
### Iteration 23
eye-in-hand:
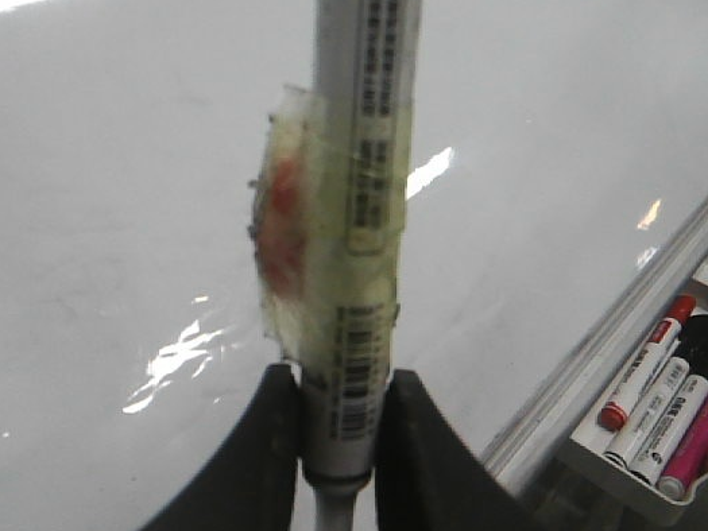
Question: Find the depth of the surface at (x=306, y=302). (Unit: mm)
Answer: Approx. 94 mm.


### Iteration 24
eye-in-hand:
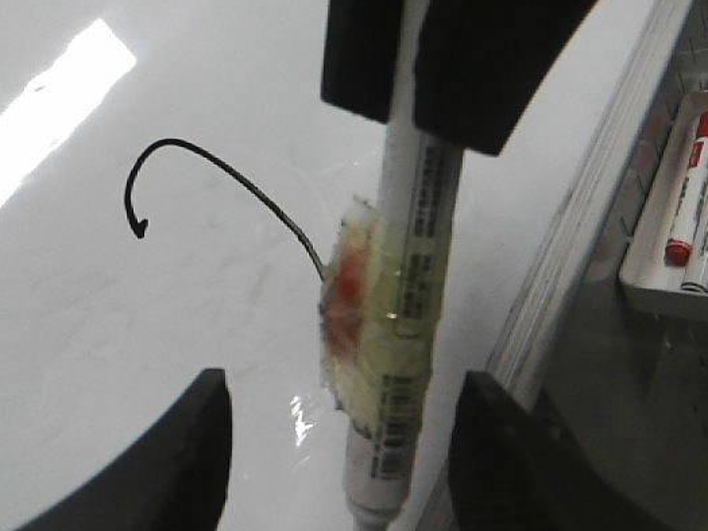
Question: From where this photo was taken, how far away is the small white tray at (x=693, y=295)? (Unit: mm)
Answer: Approx. 414 mm.

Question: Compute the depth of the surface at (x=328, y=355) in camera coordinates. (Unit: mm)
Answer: Approx. 149 mm.

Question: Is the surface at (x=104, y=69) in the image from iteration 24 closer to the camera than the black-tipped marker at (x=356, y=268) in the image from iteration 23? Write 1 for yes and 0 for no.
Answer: 0

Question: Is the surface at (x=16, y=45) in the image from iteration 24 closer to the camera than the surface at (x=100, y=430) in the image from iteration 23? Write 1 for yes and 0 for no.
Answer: 0

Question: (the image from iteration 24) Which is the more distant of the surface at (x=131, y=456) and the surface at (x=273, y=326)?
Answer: The surface at (x=273, y=326).

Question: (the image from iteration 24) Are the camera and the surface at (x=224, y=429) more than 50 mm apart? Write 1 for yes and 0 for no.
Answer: 1

